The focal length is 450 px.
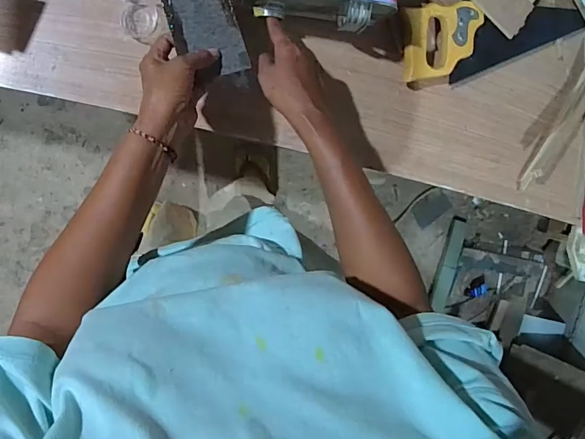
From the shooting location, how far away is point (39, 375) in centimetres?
23.8

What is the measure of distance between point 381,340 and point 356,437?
75 millimetres

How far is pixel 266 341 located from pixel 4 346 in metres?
0.168

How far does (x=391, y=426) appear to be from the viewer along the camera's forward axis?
0.233m

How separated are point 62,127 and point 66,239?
99.3 centimetres

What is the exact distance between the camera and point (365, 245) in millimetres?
405

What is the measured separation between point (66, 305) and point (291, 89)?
0.286 meters

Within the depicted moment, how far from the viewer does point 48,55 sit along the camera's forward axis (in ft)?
1.522

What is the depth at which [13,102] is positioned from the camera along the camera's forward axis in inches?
43.34

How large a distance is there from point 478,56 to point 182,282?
49.8 cm

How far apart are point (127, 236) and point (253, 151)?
0.924 m

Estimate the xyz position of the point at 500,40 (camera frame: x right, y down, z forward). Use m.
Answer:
(0.319, -0.244, 0.578)

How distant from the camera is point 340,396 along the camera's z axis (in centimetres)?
25.5

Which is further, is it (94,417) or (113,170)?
(113,170)

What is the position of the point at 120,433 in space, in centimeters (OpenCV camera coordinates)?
(-8.3, 11.6, 20.7)

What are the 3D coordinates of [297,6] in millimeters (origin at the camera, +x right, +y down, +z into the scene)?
(14, -247, 491)

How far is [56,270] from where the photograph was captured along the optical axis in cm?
31.9

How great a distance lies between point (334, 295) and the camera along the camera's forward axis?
0.313 metres

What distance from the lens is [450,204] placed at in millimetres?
1499
